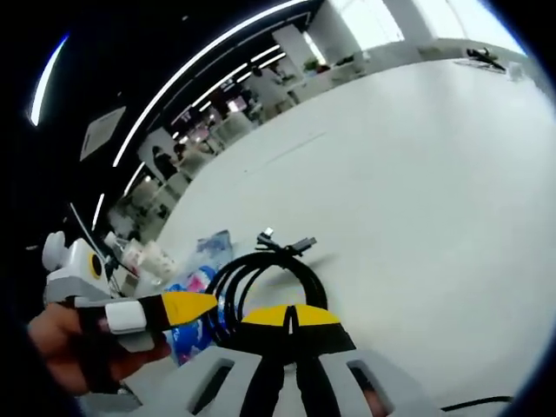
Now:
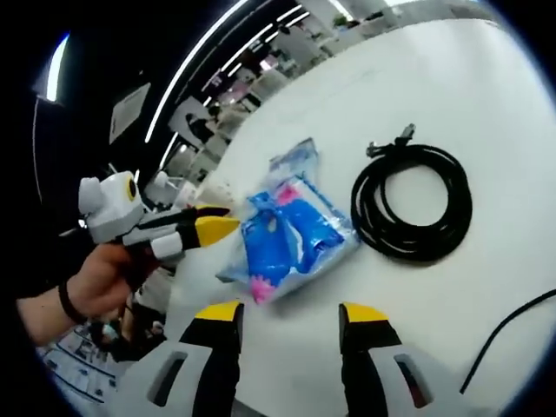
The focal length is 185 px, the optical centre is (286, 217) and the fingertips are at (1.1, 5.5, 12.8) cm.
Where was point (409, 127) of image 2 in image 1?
[309, 240]
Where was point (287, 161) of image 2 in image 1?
[209, 247]
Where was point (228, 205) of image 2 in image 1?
[164, 275]
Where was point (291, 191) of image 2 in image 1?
[198, 282]
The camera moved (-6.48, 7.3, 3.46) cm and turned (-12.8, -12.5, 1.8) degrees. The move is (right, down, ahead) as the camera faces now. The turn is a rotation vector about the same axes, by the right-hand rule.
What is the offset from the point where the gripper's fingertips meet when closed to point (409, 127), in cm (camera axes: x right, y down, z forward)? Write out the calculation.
In image 1: (309, 240)
Lens distortion: too large to triangulate
Depth by eye ≈ 13.5 cm
Right of the camera ≈ 12.0 cm
Down from the camera ≈ -8.8 cm
Offset = (right, down, depth) − fingertips = (12.0, -8.8, 13.5) − (1.1, 5.5, 12.8) = (10.9, -14.3, 0.7) cm
If I closed now, would that point be between the fingertips? no
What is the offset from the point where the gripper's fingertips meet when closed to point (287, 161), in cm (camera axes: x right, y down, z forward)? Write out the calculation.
In image 1: (209, 247)
Lens distortion: too large to triangulate
Depth by eye ≈ 28.0 cm
Right of the camera ≈ 0.1 cm
Down from the camera ≈ -8.8 cm
Offset = (right, down, depth) − fingertips = (0.1, -8.8, 28.0) − (1.1, 5.5, 12.8) = (-1.0, -14.3, 15.2) cm
If I closed now, would that point be between the fingertips? no
